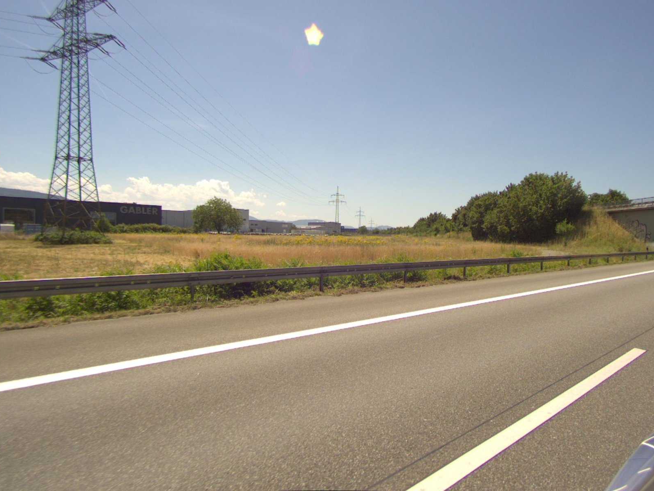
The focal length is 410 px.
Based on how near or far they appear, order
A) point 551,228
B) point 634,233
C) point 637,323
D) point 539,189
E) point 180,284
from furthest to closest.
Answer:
point 539,189 → point 551,228 → point 634,233 → point 180,284 → point 637,323

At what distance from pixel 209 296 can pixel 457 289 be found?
290 inches

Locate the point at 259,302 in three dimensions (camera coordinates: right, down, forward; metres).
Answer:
(-1.62, 1.31, 9.78)

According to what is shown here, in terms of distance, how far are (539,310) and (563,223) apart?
187ft

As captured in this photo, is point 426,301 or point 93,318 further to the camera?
point 426,301

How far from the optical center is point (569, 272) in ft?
63.4

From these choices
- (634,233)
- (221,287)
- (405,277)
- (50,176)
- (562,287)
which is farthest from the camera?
(634,233)

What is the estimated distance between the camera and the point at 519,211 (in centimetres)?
6374

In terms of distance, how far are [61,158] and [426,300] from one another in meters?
55.7

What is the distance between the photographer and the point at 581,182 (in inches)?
2562

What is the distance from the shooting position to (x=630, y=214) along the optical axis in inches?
2382

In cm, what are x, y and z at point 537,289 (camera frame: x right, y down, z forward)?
(663, 135, 1274)

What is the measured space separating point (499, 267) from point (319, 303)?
15.9 meters

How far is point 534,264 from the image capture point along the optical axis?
22.2 meters

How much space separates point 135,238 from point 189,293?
50905mm

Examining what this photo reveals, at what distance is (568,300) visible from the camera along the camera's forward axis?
10128 millimetres

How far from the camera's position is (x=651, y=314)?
810 centimetres

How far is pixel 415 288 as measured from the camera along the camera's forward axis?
1279 centimetres

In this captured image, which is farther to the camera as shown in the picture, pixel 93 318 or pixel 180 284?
pixel 180 284

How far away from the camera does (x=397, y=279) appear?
14.5 metres

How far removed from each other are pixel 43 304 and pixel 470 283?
12708mm

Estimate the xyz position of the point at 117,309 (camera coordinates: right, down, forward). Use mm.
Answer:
(-4466, 1308, 8681)

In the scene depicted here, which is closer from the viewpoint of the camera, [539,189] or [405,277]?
[405,277]
